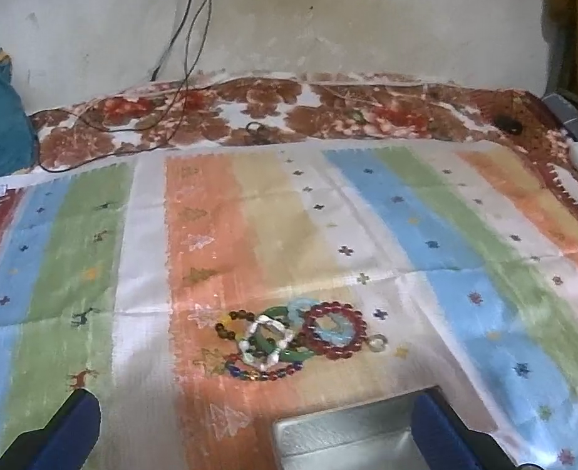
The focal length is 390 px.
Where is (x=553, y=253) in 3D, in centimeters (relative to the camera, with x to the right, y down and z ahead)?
(46.9, 1.5, 56.3)

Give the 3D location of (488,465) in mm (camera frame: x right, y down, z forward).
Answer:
(47, 50, 67)

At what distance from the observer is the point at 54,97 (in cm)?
90.3

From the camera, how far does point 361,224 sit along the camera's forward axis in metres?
0.569

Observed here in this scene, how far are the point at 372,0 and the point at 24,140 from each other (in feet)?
3.224

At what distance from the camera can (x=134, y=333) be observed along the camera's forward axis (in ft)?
1.234

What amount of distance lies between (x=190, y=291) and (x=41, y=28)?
913 millimetres

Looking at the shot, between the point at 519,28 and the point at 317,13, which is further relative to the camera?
the point at 519,28

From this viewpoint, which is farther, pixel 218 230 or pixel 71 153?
pixel 71 153

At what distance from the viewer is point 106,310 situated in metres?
0.398

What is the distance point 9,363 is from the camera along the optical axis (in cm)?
32.1

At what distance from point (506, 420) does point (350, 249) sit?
296 mm

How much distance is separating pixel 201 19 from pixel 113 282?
78.1 centimetres

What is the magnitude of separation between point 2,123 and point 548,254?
118.4cm

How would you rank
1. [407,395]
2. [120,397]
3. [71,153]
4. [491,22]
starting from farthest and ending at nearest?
[491,22] → [71,153] → [120,397] → [407,395]

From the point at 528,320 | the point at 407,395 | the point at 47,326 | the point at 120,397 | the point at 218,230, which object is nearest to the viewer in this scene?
the point at 407,395

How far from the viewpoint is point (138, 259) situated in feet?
1.563

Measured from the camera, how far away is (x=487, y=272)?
1.641ft

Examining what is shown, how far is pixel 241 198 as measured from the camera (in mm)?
610

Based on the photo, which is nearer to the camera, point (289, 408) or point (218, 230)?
point (289, 408)

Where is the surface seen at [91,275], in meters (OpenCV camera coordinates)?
(-0.253, 0.047, 0.445)

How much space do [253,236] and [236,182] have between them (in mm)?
159

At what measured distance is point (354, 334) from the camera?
39.9 cm
